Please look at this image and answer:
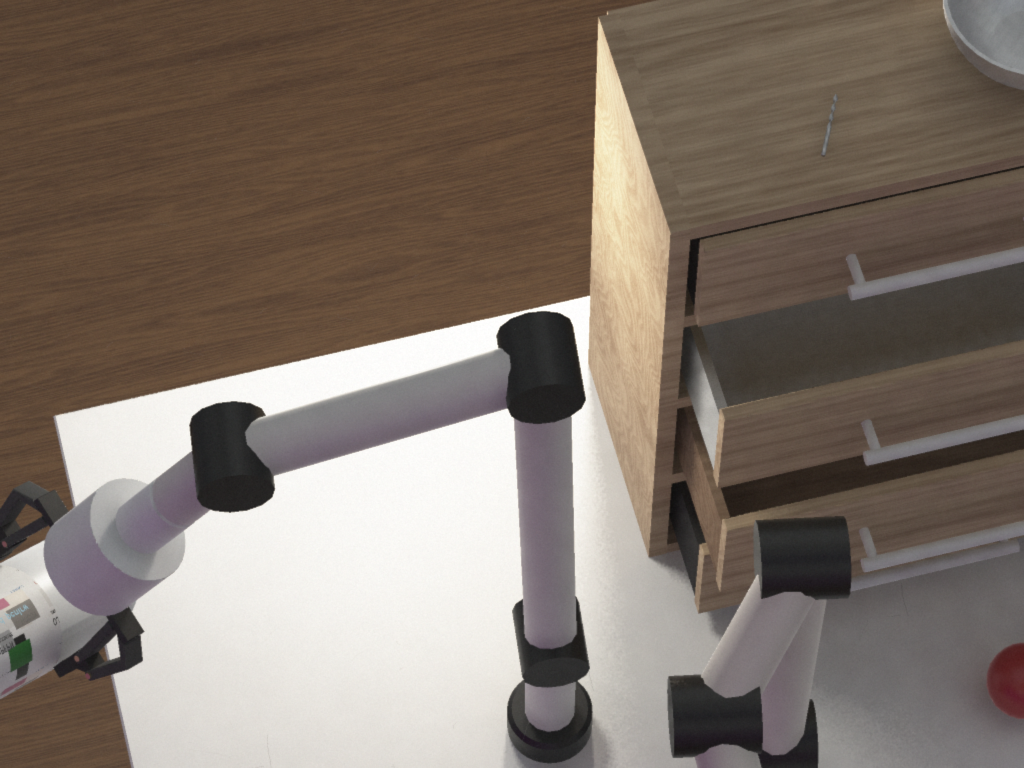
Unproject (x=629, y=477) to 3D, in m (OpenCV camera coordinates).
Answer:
(0.100, 0.079, 2.990)

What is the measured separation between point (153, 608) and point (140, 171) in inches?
54.64

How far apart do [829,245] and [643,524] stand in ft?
1.508

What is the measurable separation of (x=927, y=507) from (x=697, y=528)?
0.208m

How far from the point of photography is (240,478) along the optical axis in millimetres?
2386

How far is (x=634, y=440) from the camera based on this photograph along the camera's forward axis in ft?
9.571

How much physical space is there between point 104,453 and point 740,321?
1.961 feet

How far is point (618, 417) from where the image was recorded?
9.762 ft

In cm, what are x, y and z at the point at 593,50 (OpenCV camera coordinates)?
(10.1, -41.2, 435.4)

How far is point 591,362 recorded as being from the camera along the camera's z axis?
3058 millimetres

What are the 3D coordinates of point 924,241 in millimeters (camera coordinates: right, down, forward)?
(307, -106, 2618)

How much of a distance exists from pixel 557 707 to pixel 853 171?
1.759 ft

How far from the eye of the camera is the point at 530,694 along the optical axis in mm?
2823

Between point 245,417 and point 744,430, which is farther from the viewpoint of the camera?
point 744,430

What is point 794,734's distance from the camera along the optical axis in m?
2.747

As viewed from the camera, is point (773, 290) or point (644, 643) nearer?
point (773, 290)

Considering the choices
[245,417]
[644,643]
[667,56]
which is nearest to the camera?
[245,417]

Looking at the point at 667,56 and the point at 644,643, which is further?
the point at 644,643

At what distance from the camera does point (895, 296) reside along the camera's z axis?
2.799 metres

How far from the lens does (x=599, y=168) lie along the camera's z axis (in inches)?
109.58

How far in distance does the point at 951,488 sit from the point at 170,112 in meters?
1.782

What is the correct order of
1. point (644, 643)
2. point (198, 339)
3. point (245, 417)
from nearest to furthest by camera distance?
1. point (245, 417)
2. point (644, 643)
3. point (198, 339)

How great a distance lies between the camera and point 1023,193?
8.511 ft
